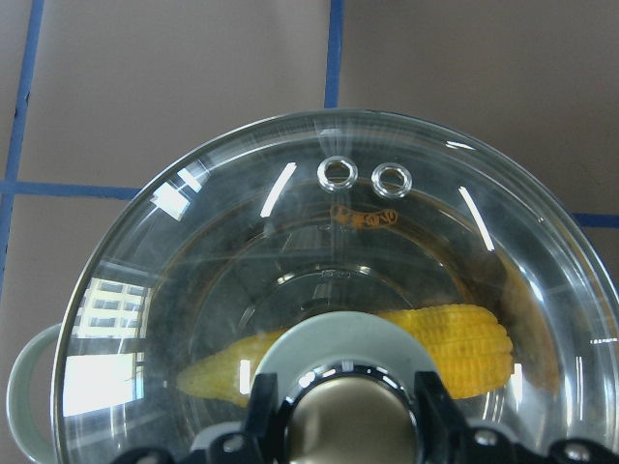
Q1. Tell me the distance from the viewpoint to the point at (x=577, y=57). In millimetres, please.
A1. 349 mm

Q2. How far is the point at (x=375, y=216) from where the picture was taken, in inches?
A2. 9.9 in

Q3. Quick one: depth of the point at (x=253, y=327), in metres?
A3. 0.265 m

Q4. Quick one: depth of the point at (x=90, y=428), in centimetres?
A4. 19.6 cm

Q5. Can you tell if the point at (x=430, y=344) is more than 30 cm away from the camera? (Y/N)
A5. N

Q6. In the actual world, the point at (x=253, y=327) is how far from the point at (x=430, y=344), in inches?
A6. 4.0 in

